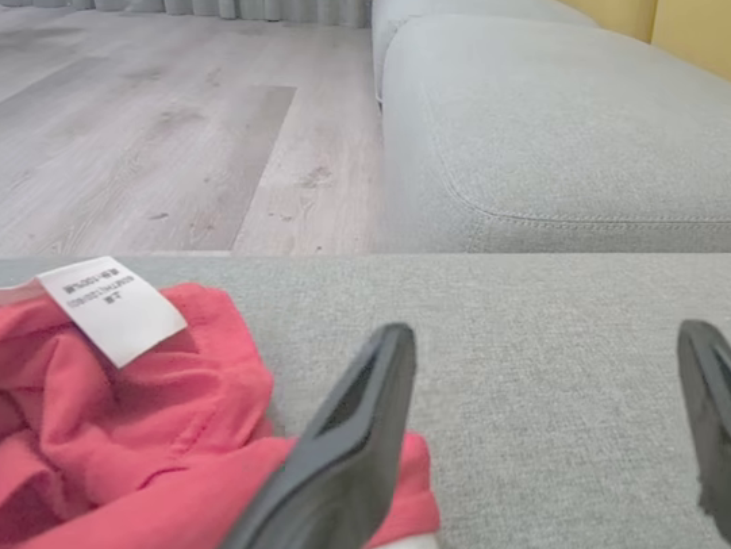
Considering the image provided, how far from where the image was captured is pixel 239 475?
158mm

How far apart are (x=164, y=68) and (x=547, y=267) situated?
2.294 metres

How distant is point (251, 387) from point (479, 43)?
95.9 centimetres

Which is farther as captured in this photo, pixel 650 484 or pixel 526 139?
pixel 526 139

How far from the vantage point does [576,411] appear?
0.228 metres

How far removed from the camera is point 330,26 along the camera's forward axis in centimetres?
341.5

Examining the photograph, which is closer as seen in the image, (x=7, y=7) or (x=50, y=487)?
(x=50, y=487)

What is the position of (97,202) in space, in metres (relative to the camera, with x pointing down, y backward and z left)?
(-0.135, -1.407, 0.485)

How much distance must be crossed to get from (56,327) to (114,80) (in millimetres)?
2215

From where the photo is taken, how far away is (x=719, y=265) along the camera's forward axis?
0.346 m

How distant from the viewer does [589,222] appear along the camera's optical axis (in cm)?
51.7

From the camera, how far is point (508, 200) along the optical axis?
53.9 cm

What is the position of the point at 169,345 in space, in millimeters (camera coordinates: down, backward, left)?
(23, -230, 59)

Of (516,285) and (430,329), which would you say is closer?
(430,329)

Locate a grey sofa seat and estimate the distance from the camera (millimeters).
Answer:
(624, 144), 596 millimeters

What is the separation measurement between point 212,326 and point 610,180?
400mm

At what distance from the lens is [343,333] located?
11.37 inches

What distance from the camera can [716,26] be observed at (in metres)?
1.136
